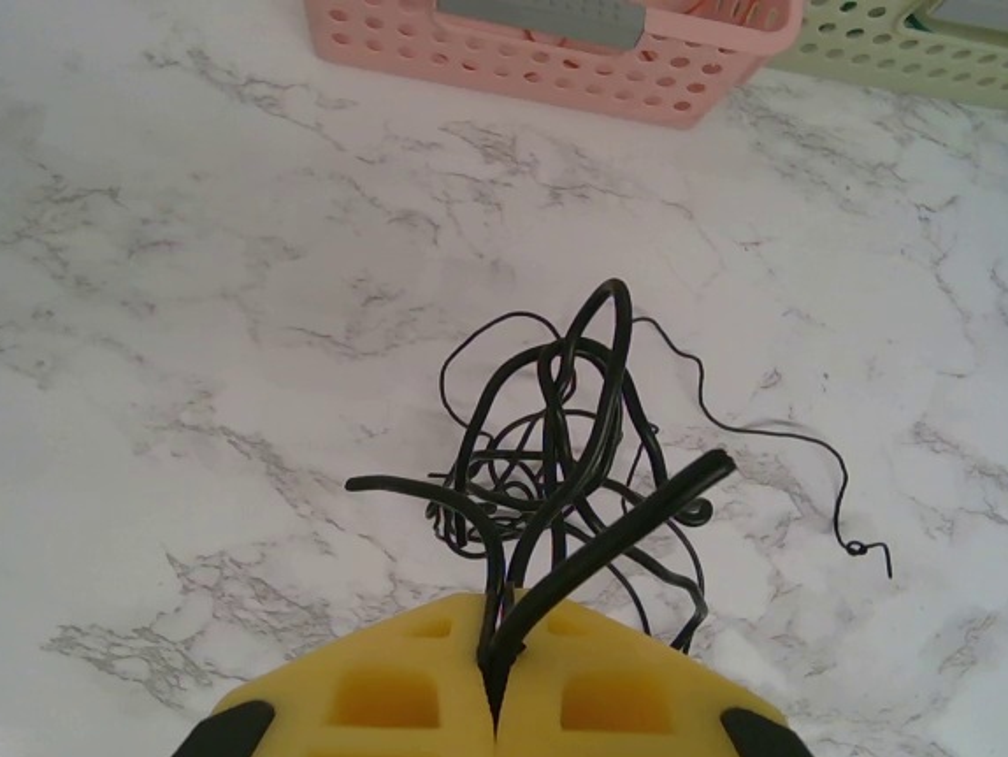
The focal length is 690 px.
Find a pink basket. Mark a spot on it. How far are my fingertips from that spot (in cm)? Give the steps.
Where the fingertips would meet: pixel (498, 634), depth ≈ 9.5 cm
Pink basket: pixel (701, 51), depth ≈ 28.1 cm
Ahead = object depth − fingertip depth = 28.1 − 9.5 = 18.6 cm
Right of the fingertips ≈ 8.6 cm
Down from the fingertips ≈ -18.2 cm
Distance = √(ahead² + right² + down²) = √(18.6² + 8.6² + (-18.2)²) = 27.4 cm
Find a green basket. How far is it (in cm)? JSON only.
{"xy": [863, 43], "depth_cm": 33.2}
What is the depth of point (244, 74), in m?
0.32
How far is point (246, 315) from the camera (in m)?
0.30
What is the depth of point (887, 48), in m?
0.34
